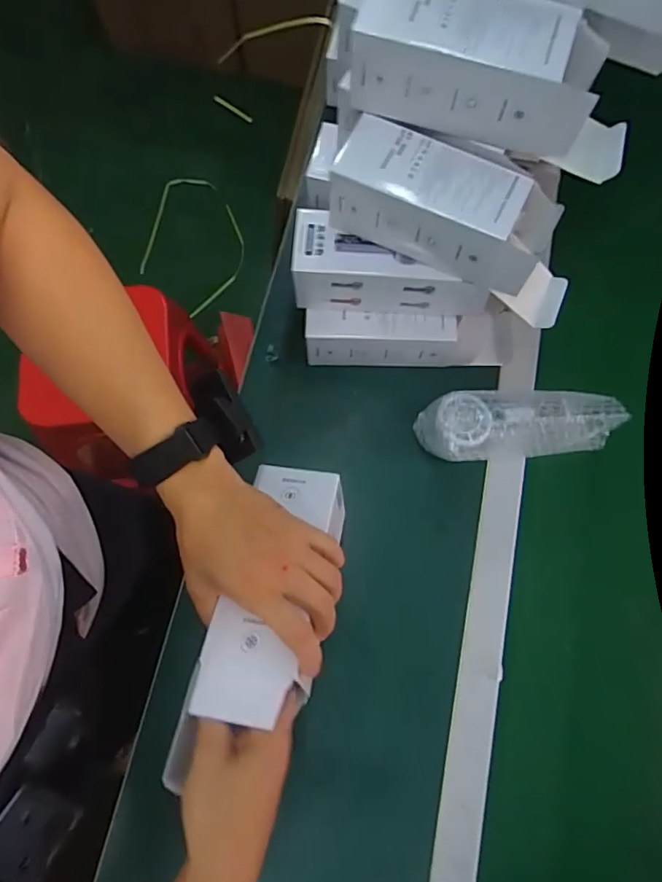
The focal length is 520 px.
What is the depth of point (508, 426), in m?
0.528
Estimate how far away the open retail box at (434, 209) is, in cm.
48.0
